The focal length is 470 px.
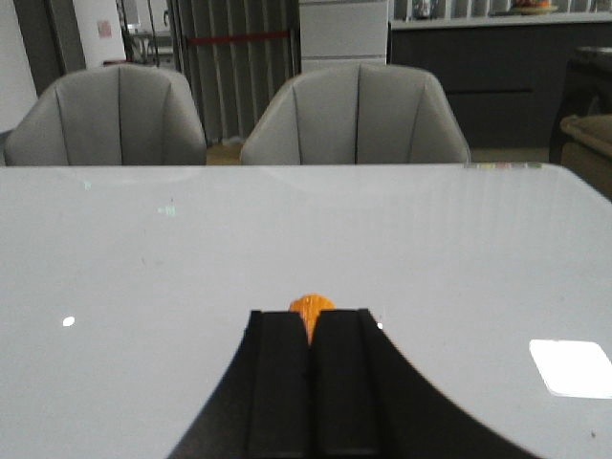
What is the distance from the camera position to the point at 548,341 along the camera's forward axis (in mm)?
413

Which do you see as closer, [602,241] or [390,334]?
[390,334]

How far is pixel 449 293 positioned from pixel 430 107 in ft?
1.992

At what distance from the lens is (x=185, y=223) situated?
68.3 cm

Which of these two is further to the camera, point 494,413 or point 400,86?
point 400,86

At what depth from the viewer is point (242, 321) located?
1.491 feet

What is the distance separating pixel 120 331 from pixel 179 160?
765 millimetres

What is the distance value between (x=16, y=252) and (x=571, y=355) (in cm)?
63.5

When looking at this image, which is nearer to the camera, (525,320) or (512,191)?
(525,320)

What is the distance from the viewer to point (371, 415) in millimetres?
84

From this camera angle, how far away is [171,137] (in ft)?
3.845

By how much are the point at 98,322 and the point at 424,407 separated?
0.447 m

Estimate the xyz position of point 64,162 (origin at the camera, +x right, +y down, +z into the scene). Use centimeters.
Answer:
(-61.2, -14.5, 122.0)

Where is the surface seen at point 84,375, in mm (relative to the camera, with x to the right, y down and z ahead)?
(-180, 130, 393)

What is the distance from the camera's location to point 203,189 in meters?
0.817

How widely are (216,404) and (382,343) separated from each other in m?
0.037

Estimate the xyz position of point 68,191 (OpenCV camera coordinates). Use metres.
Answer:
(-0.412, -0.047, 0.833)

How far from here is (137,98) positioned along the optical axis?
122.2cm

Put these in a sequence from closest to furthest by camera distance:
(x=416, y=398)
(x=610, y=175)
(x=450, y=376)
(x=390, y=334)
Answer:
1. (x=416, y=398)
2. (x=450, y=376)
3. (x=390, y=334)
4. (x=610, y=175)

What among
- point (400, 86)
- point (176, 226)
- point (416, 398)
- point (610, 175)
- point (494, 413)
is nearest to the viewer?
point (416, 398)

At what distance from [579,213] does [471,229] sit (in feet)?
0.549

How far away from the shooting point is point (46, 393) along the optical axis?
375mm

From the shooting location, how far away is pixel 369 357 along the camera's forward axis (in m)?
0.096
